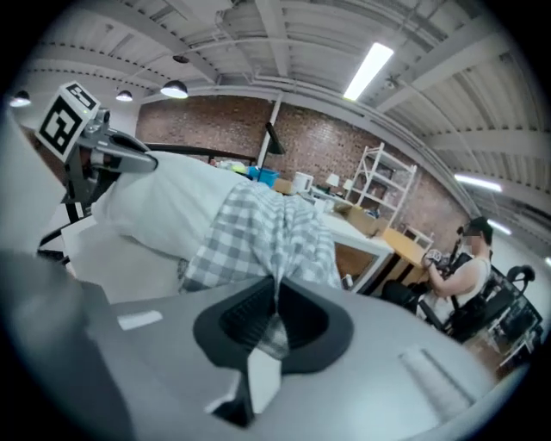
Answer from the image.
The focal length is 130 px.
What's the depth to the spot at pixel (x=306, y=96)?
The camera is separated from the spot at pixel (x=306, y=96) by 7.2 feet.
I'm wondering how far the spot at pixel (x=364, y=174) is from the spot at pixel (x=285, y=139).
Going straight from the spot at pixel (x=285, y=139) to the spot at pixel (x=364, y=174) covers 6.3 feet.
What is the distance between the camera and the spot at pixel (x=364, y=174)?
The spot at pixel (x=364, y=174) has a depth from the camera of 8.3 feet.
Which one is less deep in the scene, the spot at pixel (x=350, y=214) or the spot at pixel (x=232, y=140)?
In the comparison between the spot at pixel (x=350, y=214) and the spot at pixel (x=232, y=140), the closer to the camera is the spot at pixel (x=350, y=214).
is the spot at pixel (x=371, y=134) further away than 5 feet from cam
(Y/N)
Y
